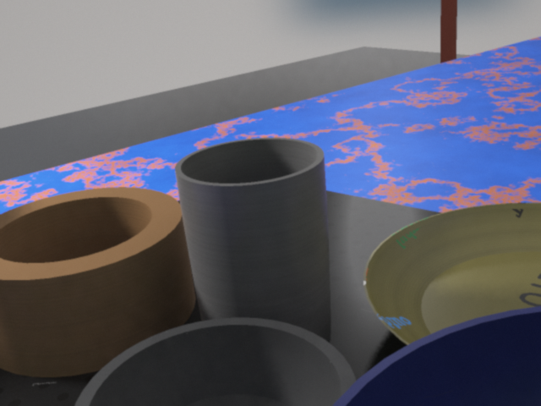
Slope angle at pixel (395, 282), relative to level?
32°.

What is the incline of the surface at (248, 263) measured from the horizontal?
89°.

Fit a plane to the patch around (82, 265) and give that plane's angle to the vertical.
90°.

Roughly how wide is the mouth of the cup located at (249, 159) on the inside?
56 millimeters.

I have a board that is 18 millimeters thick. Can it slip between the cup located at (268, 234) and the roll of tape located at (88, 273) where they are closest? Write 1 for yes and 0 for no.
0

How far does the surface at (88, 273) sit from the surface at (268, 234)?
79 millimeters.

